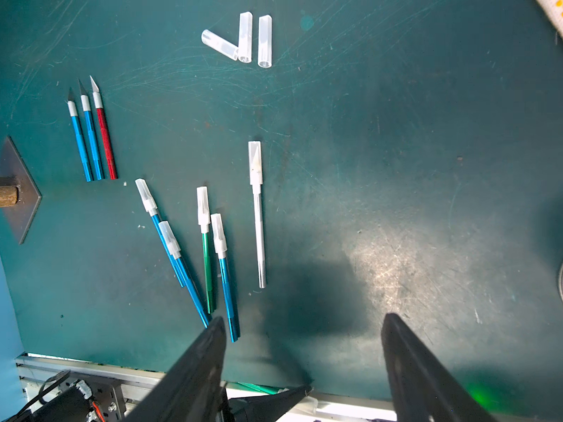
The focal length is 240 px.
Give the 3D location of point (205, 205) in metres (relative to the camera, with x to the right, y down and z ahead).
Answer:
(-0.086, -0.007, 0.279)

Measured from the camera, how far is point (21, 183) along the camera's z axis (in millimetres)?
483

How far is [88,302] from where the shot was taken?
1.435ft

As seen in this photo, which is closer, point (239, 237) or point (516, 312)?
point (516, 312)

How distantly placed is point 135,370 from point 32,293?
314 millimetres

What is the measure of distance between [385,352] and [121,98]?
39.2cm

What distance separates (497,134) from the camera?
0.153 meters

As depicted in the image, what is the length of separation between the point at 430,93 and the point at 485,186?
0.247 feet

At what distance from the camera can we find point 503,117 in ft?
0.491

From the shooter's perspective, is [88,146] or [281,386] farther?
[88,146]

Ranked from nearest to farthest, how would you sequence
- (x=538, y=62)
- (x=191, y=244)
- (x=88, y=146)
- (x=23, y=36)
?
(x=538, y=62), (x=191, y=244), (x=88, y=146), (x=23, y=36)

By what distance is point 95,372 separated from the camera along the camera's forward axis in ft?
1.482

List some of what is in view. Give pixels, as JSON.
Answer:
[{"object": "green carving knife", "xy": [258, 388]}]

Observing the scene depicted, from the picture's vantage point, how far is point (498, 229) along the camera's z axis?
16.1 centimetres

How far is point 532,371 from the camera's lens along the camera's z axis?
0.544 ft

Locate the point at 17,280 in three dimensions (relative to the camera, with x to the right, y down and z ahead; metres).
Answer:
(-0.557, 0.136, 0.557)

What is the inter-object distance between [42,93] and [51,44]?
77 millimetres

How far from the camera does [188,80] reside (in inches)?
10.57
